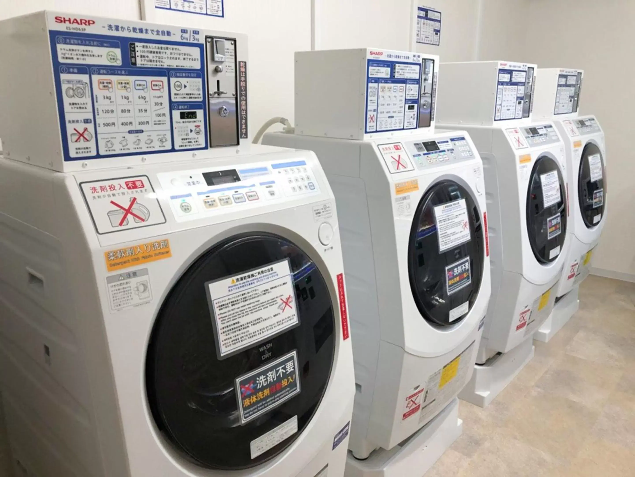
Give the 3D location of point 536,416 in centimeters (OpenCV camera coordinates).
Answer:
(113, 91, 249)

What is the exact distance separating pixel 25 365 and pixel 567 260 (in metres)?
2.93

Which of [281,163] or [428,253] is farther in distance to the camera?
[428,253]

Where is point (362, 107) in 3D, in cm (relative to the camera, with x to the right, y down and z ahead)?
(15, -44, 162)

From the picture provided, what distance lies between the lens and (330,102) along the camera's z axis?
67.8 inches

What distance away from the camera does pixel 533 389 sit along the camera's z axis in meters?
2.71

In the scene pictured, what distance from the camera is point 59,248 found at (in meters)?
0.93

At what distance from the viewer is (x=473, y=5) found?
3.63 metres

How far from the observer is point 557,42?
4453 millimetres

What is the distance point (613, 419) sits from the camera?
2.48 meters

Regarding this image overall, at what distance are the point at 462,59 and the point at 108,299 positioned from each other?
3473mm

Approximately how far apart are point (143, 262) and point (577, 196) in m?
2.83

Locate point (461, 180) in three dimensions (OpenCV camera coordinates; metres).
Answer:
(0.55, -0.22, 1.84)

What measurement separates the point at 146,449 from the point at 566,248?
2556 mm

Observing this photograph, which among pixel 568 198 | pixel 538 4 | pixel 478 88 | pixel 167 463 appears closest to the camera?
pixel 167 463

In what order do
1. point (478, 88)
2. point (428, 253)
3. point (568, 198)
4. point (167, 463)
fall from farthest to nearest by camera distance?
1. point (568, 198)
2. point (478, 88)
3. point (428, 253)
4. point (167, 463)

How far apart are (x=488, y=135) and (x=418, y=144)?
0.78 m

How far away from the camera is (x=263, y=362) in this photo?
1.13m

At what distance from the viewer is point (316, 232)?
1.23m

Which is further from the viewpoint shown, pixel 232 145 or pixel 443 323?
pixel 443 323

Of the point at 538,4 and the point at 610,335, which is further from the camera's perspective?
the point at 538,4

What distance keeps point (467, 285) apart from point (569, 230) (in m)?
1.34

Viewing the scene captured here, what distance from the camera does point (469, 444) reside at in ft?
7.48
